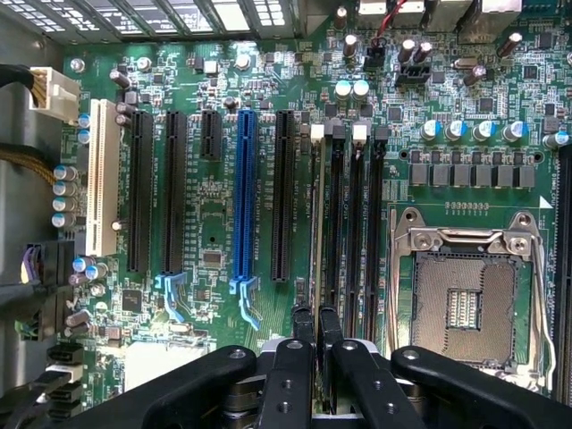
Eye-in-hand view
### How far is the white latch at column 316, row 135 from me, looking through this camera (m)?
0.172

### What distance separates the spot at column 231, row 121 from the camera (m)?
0.196

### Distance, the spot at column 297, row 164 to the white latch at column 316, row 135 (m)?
0.024

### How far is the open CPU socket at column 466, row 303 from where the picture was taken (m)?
0.180

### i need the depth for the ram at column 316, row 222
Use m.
0.187

